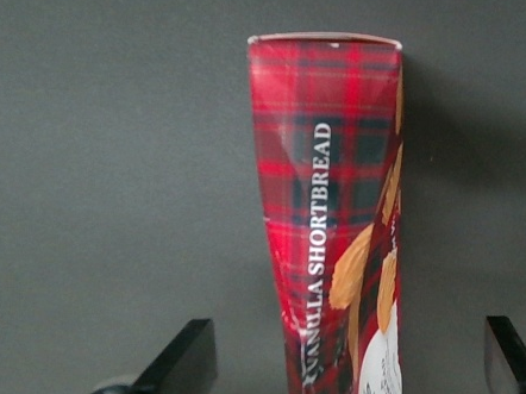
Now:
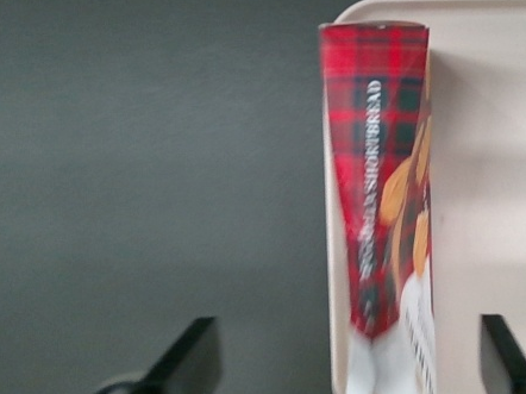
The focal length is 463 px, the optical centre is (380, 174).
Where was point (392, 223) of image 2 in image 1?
moved
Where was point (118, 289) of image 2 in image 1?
[418, 381]
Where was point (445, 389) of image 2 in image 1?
out of view
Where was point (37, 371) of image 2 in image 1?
out of view
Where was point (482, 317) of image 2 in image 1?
on the gripper
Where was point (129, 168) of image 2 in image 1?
[471, 249]
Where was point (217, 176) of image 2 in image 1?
out of view
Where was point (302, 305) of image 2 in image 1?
out of view
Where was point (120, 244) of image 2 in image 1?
[435, 332]
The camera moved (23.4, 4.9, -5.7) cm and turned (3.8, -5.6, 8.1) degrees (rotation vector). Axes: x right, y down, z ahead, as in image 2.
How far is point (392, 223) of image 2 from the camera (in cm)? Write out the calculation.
Match in image 1: it moved, so can't triangulate
Depth by eye ~ 17.8 cm
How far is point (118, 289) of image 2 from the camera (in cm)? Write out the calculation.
Match in image 1: (418, 381)
Lens distortion: small
With the camera's turn undone = (418, 381) rotated by (-3.8, 5.6, -8.1) degrees = (499, 412)
Shift in x = 499 - 118 = 381 px
Pixels from centre = 499 - 380 = 119 px
Depth = (focal length * move right - pixels from centre * move ahead) / shift = (463 * 23.4 - 119 * (-5.7)) / 381 = (10834.2 - (-678.3)) / 381 = 11512.5 / 381 = 30.2 cm
